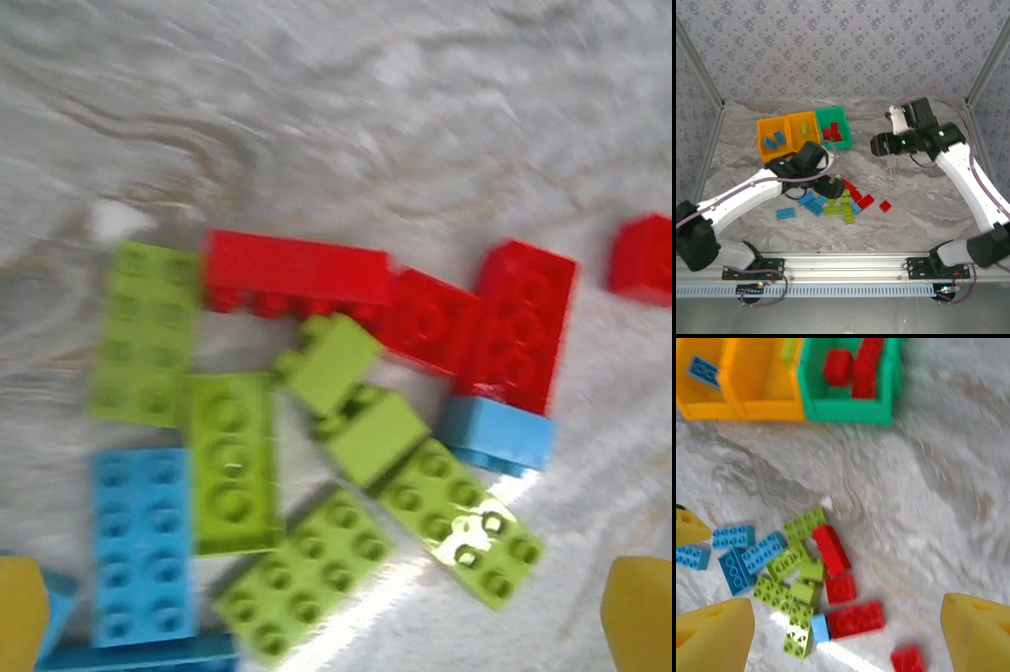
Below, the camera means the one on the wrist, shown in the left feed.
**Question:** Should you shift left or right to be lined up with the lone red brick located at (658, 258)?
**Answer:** Right.

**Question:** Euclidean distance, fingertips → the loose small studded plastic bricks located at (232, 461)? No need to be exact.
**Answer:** Approx. 125 millimeters.

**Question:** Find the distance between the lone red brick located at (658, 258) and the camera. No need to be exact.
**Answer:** Approx. 241 millimeters.

